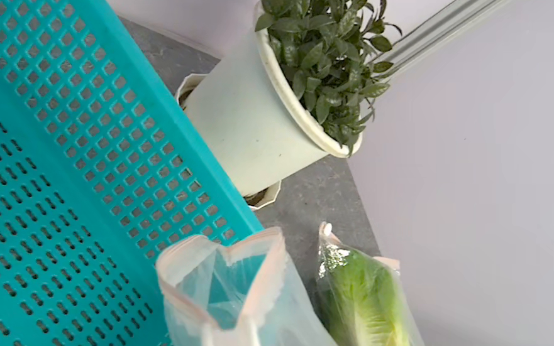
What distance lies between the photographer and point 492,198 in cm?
71.5

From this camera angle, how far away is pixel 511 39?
0.731 meters

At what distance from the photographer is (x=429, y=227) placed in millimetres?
758

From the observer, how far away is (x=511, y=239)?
2.269 ft

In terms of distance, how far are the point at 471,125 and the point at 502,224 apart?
0.163 meters

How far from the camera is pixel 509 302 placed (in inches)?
26.73

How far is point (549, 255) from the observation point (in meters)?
0.663

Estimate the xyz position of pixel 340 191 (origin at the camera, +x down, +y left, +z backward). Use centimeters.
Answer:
(3.3, -10.8, -73.8)

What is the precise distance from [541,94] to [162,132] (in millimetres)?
638

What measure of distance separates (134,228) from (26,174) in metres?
0.085

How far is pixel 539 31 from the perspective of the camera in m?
0.711

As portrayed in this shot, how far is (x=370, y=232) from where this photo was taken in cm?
76.8

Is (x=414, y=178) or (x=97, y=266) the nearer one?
(x=97, y=266)

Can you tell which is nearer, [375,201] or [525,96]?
[525,96]

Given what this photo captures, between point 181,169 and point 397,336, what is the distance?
12.82 inches

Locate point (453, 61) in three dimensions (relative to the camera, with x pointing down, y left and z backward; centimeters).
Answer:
(-17.3, -30.1, -77.5)

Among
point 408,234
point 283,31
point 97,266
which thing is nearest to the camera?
point 97,266

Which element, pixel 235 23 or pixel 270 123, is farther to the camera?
pixel 235 23

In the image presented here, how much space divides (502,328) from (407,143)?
0.334 metres

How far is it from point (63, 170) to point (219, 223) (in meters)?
0.132

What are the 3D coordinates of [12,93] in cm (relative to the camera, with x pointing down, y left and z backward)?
(-5.4, 19.8, -31.9)

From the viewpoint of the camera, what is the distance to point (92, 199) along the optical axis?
0.331m

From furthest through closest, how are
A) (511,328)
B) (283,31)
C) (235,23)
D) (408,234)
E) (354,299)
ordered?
(408,234)
(511,328)
(235,23)
(354,299)
(283,31)
